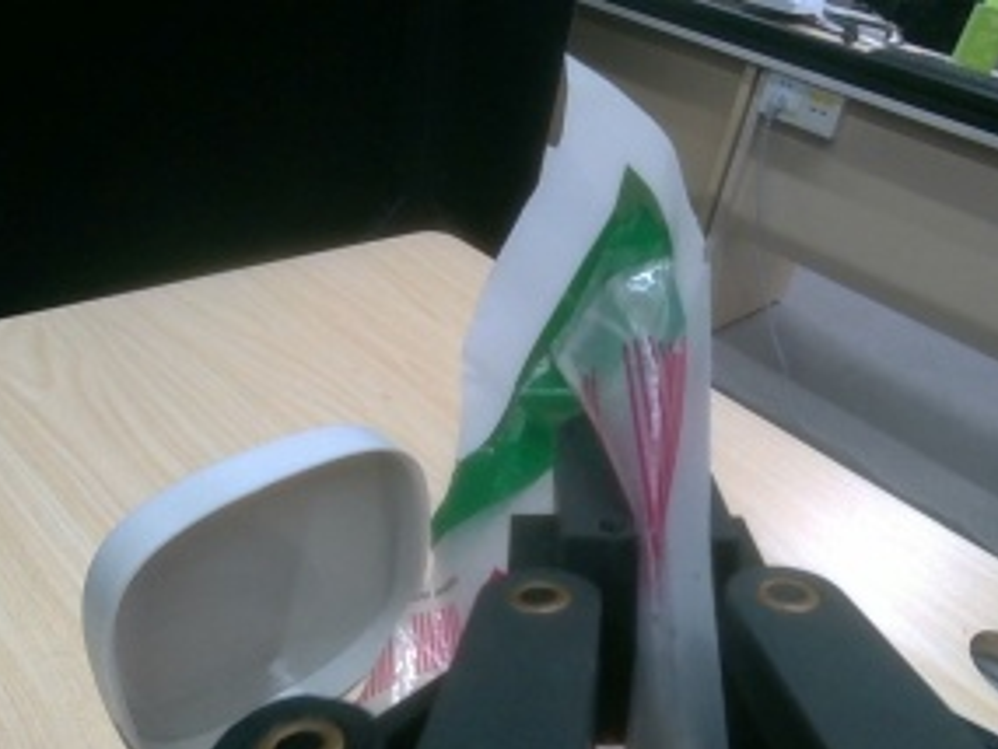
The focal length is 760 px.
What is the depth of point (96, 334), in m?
0.47
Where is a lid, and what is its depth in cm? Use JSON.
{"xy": [253, 572], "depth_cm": 15.5}
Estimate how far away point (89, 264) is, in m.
0.81
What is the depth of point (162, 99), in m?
0.78
